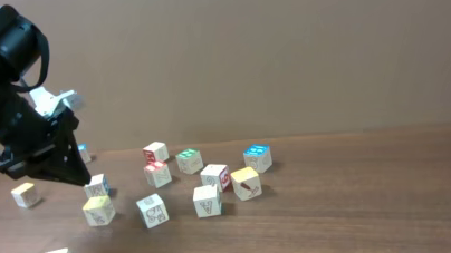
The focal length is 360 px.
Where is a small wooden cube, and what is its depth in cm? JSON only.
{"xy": [99, 212], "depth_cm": 48.9}
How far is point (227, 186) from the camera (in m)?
0.506
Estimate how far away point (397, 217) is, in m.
0.376
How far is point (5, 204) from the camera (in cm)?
63.2
